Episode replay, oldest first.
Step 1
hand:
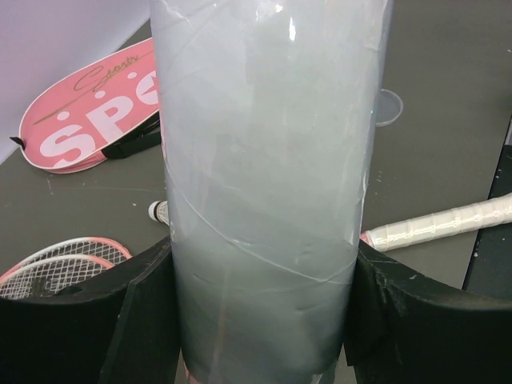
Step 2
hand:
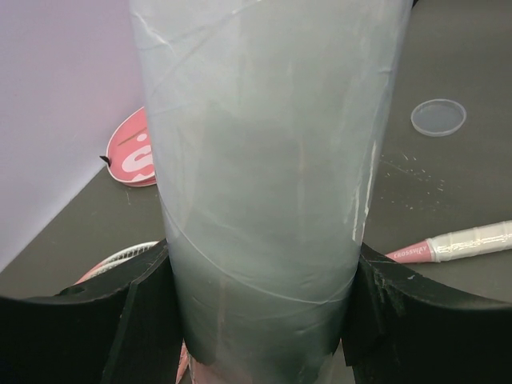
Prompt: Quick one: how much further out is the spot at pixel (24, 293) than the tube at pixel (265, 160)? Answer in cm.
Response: 44.5 cm

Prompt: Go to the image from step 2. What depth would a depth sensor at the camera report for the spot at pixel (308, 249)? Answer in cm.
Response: 7.8 cm

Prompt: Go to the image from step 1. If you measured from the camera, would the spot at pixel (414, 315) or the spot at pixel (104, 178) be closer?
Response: the spot at pixel (414, 315)

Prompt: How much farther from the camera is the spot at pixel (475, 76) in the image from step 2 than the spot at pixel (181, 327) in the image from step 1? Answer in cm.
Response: 33.8 cm

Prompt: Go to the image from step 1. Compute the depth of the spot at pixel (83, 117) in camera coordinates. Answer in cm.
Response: 52.8 cm

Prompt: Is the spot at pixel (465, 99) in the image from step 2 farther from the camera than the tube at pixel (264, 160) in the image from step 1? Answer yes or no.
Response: yes

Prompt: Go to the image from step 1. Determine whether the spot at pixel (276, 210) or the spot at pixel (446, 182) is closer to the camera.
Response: the spot at pixel (276, 210)

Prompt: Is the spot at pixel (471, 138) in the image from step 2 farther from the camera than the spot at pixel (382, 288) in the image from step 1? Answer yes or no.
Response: yes

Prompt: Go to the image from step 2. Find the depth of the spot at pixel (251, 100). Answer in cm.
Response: 6.3 cm

